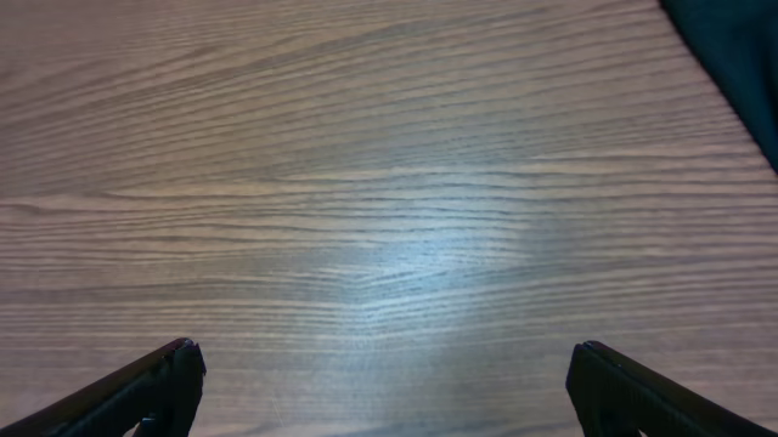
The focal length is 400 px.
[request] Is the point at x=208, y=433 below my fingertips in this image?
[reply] Yes.
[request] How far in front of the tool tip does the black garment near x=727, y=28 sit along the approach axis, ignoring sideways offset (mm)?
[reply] 218 millimeters.
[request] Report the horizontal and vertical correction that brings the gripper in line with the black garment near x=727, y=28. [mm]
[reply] 226 millimeters to the right / 77 millimeters up.
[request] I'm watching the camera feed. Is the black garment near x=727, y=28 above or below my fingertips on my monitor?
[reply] Above.
